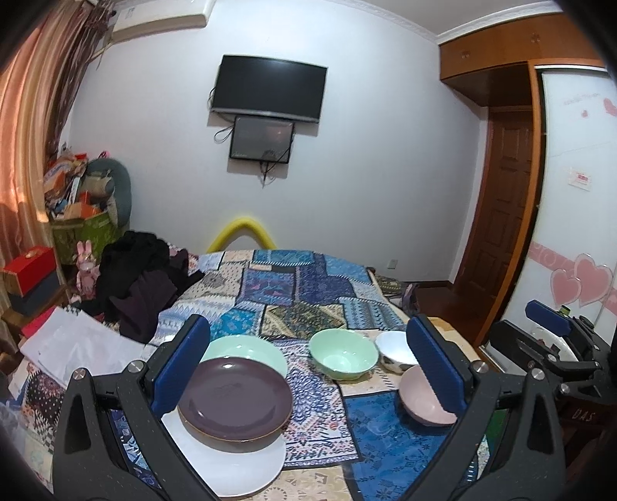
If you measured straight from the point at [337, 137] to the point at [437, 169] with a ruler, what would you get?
About 0.98 m.
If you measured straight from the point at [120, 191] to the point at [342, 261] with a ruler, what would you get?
About 1.50 m.
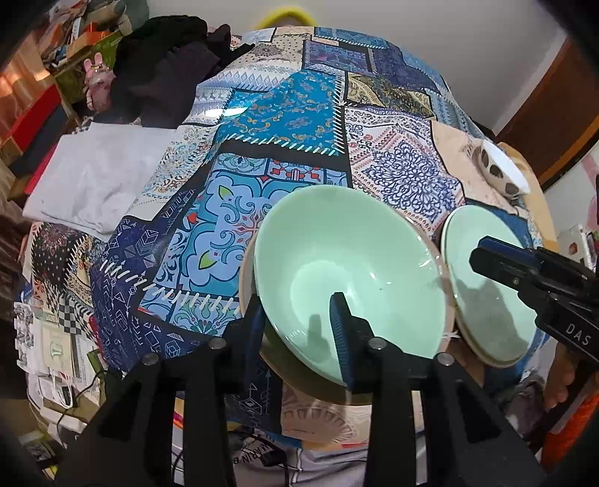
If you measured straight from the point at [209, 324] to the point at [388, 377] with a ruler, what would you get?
About 0.15 m.
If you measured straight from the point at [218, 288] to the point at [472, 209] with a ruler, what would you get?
About 0.29 m.
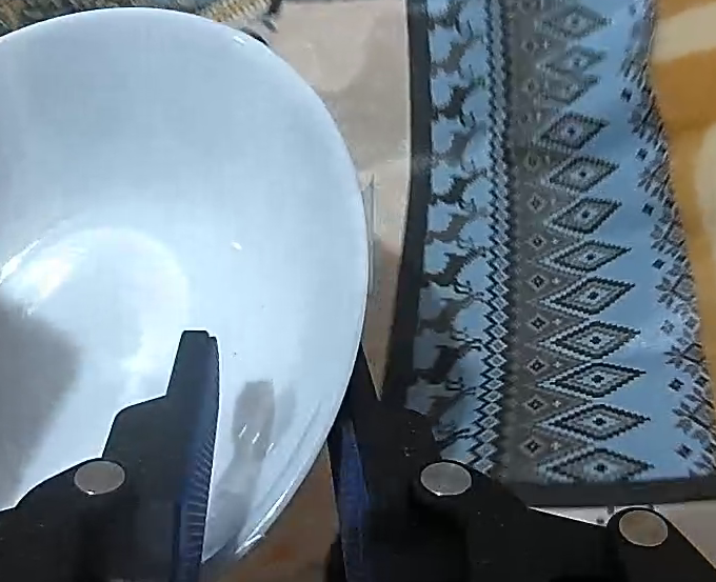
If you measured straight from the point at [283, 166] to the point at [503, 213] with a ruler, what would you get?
About 0.09 m.
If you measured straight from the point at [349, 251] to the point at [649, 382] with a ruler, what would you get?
About 0.10 m.
